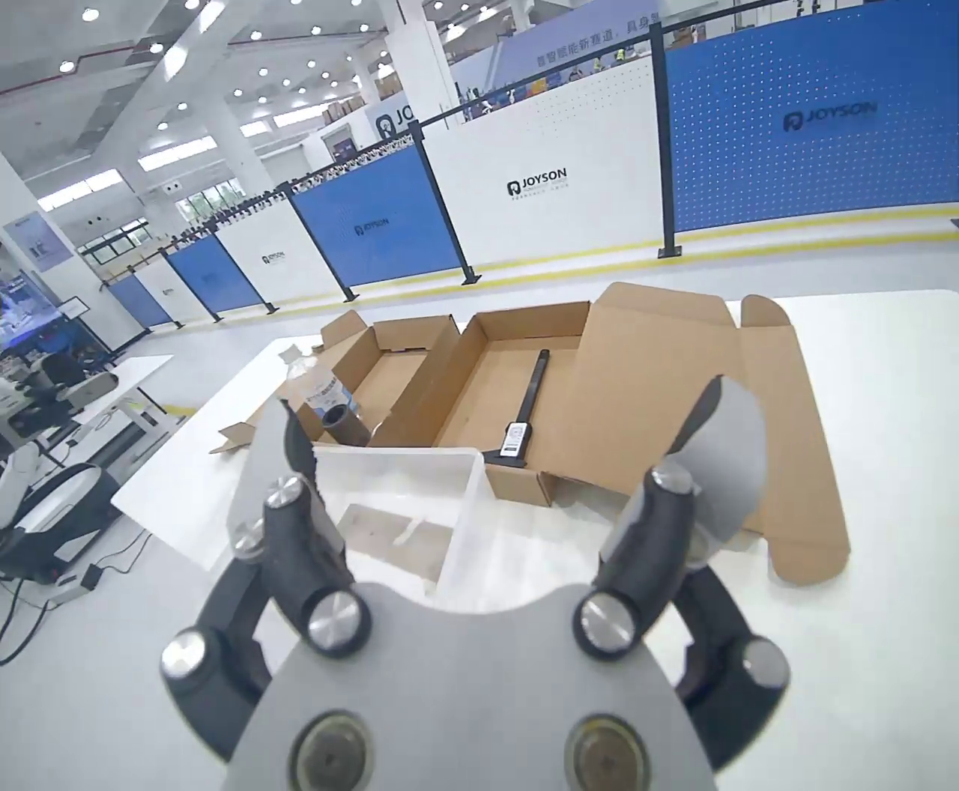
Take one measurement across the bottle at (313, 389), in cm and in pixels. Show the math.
Actual size ~ 6.6 cm
Endpoints: (304, 401), (330, 370)
Apparent size = sqrt((330 - 304)**2 + (401 - 370)**2) = 40 px
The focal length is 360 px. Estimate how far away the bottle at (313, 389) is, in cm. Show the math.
Depth = focal length * actual size / apparent size = 360 * 6.6 / 40 = 59.4 cm
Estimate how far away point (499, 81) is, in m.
2.839
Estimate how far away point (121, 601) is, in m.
1.558
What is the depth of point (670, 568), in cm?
6.7
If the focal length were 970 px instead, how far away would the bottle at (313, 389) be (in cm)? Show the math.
Depth = focal length * actual size / apparent size = 970 * 6.6 / 40 = 160.1 cm
